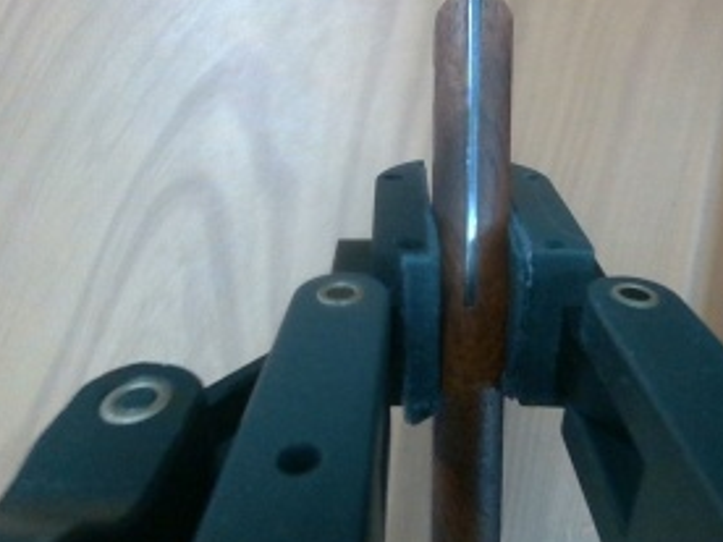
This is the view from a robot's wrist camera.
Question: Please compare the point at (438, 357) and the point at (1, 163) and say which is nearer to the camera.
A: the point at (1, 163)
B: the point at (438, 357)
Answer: B

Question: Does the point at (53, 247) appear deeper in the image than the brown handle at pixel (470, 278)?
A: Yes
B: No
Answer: A

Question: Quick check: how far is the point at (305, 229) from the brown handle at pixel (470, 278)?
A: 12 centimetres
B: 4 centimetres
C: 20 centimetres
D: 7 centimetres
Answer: D

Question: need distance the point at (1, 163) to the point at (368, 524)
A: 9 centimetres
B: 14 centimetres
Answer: B

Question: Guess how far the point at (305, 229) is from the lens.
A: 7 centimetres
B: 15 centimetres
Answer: B

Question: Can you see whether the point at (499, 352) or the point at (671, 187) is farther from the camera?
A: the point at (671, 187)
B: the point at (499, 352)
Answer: A

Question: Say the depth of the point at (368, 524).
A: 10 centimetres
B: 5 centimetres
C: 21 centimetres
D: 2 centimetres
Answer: B

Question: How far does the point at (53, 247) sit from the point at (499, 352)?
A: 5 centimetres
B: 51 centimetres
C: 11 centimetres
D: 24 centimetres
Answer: C

